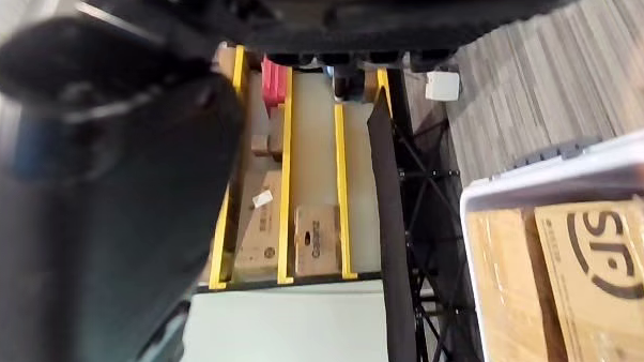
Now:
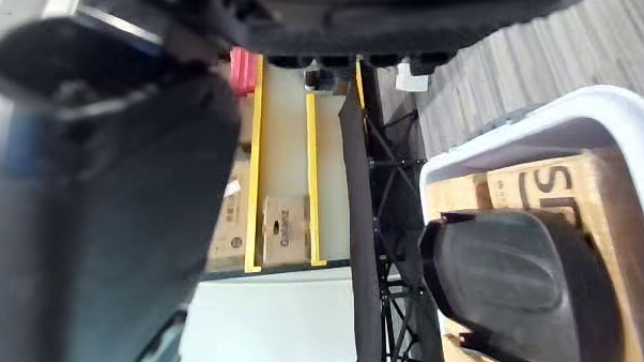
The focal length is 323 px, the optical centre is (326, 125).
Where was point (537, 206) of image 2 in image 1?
[587, 249]
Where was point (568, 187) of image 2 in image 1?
[619, 234]
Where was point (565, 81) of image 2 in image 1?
[610, 91]
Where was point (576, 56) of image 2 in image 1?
[620, 67]
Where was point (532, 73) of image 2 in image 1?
[572, 84]
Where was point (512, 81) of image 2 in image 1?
[551, 92]
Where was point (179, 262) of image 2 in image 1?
on the gripper
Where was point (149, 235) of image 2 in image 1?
on the gripper
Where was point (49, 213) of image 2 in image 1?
on the gripper
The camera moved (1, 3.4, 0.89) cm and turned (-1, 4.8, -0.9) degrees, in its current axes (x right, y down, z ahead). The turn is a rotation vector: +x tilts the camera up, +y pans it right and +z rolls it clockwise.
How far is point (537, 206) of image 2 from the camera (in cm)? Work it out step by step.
Same point in image 1: (587, 249)
Lens distortion: small
With the camera's turn undone = (587, 249) rotated by (1, -4.8, 0.9) degrees = (542, 239)
Disparity in y = 239 - 206 = 33 px
Pixels from centre = 239 - 125 = 114 px
Depth = (focal length * move down - pixels from centre * move ahead) / disparity = (323 * 3.4 - 114 * 0.89) / 33 = (1098.2 - 101.46) / 33 = 996.74 / 33 = 30.2 cm
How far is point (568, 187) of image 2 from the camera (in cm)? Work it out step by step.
Same point in image 1: (619, 234)
Lens distortion: small
With the camera's turn undone = (619, 234) rotated by (1, -4.8, 0.9) degrees = (570, 225)
Disparity in y = 225 - 187 = 38 px
Pixels from centre = 225 - 125 = 100 px
Depth = (focal length * move down - pixels from centre * move ahead) / disparity = (323 * 3.4 - 100 * 0.89) / 38 = (1098.2 - 89) / 38 = 1009.2 / 38 = 26.6 cm
